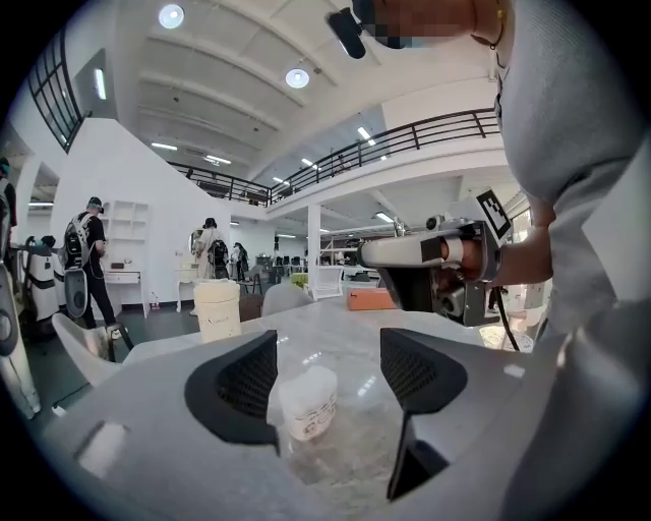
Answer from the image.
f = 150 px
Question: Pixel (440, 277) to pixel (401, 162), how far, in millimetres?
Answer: My estimate is 3038 millimetres.

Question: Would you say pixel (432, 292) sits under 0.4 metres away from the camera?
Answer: yes

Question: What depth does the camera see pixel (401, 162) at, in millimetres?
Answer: Looks like 2366 millimetres.

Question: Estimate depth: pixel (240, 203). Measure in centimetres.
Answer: The depth is 448.2 centimetres.

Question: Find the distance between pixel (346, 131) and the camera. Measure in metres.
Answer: Around 5.085 metres.

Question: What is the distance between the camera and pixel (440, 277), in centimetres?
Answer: About 15.1 centimetres.

